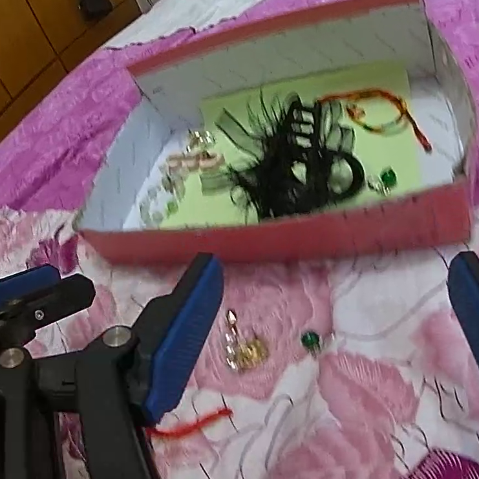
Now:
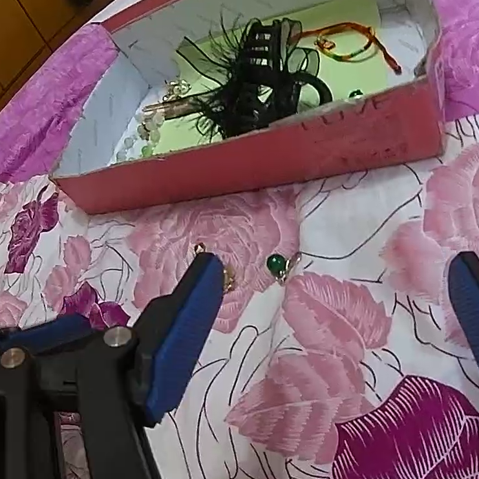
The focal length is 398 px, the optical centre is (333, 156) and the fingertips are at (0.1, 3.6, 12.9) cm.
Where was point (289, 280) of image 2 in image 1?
[323, 357]
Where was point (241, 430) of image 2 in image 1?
out of view
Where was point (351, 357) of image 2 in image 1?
[382, 430]
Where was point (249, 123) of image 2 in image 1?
[285, 202]
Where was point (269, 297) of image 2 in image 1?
[303, 370]
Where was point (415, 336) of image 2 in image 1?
[441, 414]
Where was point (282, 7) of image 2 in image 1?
[312, 67]
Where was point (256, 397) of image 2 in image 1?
[293, 462]
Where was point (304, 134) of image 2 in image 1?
[343, 222]
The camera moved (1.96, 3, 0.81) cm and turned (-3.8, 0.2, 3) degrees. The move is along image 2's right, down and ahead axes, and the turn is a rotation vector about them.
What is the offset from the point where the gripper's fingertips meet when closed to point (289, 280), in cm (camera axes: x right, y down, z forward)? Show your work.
Same point in image 1: (323, 357)
Lens distortion: too large to triangulate
Estimated depth ≈ 18.0 cm
Right of the camera ≈ -2.1 cm
Down from the camera ≈ 5.8 cm
From the fingertips = (right, down, depth) - fingertips = (-2.1, 5.8, 18.0) - (0.1, 3.6, 12.9) = (-2.2, 2.2, 5.1) cm
Is that point where the fingertips would close? no
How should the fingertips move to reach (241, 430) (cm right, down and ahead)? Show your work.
Same point in image 1: out of view, so can't triangulate
Estimated depth ≈ 12.9 cm
Right of the camera ≈ -3.7 cm
Down from the camera ≈ 11.0 cm
From the fingertips = (right, down, depth) - fingertips = (-3.7, 11.0, 12.9) - (0.1, 3.6, 12.9) = (-3.8, 7.4, 0.0) cm
Is that point where the fingertips would close? no
